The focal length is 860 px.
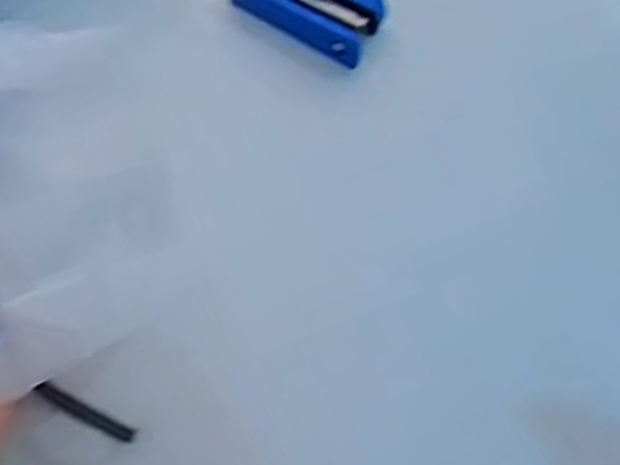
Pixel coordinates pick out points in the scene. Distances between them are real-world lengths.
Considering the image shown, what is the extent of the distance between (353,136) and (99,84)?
0.619 ft

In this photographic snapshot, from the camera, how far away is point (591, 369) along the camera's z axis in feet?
1.800

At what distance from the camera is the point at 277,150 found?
0.617 metres

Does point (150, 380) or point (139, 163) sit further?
point (139, 163)

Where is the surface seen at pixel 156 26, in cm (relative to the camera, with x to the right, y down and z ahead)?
(-11.7, -15.6, 64.6)

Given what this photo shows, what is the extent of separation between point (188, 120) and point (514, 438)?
30.7 centimetres

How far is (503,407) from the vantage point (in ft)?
1.789

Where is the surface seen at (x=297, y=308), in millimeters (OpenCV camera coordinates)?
(-8, 51, 577)

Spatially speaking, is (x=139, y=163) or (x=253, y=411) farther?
(x=139, y=163)

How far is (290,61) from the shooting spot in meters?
0.639

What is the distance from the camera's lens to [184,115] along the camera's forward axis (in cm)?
61.2

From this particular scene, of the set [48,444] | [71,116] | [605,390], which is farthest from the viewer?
[71,116]

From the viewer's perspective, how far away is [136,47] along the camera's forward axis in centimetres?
63.5

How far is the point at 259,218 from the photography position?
600 mm

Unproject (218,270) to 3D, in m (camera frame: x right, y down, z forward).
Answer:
(-0.061, 0.025, 0.573)

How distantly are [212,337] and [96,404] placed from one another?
0.083m

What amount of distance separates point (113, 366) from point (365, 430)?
16.0 cm

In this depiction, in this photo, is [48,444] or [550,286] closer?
[48,444]

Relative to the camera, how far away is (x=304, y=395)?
548 millimetres

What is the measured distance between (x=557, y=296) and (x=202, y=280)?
0.779 feet

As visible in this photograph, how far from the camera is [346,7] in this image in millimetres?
637

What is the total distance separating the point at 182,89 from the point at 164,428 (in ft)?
0.798

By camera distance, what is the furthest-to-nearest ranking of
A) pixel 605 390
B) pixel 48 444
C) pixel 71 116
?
pixel 71 116, pixel 605 390, pixel 48 444
